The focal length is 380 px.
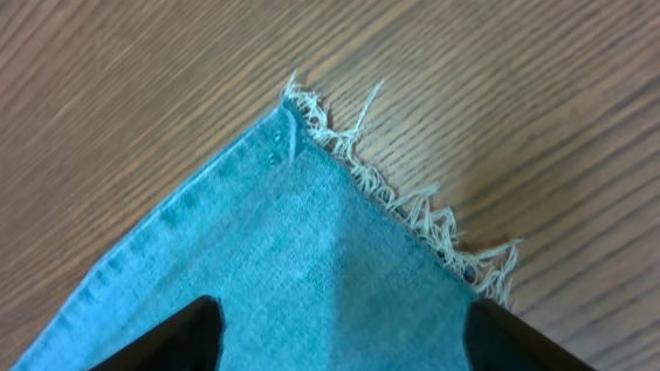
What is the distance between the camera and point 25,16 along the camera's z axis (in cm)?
23.2

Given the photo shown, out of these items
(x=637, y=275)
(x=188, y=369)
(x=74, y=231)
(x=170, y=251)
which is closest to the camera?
(x=188, y=369)

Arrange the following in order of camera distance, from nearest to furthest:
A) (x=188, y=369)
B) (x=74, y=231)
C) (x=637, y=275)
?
(x=188, y=369), (x=637, y=275), (x=74, y=231)

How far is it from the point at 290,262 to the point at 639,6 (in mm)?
188

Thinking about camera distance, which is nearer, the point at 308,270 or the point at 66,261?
the point at 308,270

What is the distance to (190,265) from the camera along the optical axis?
20.1 centimetres

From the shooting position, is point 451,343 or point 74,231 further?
point 74,231

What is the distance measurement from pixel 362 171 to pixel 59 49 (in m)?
0.196

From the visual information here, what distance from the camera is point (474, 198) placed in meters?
0.168

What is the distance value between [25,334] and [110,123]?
142 mm

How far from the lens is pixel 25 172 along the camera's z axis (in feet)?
0.771

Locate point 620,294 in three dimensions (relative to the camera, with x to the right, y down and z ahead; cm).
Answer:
(12.2, 4.6, 15.4)

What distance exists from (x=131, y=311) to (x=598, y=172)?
24.0 cm

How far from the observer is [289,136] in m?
0.183

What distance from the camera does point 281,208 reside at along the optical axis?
0.616 feet

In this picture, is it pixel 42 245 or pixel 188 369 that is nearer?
pixel 188 369

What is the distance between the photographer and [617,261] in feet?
0.506

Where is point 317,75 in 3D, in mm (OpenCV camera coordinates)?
(-6, -54, 185)

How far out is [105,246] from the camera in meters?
0.221

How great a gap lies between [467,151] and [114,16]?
20.6 centimetres

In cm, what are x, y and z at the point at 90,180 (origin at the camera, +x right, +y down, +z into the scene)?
(-13.8, -0.3, 22.3)

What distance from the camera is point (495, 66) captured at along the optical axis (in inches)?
6.46

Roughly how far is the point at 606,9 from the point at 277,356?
8.51 inches
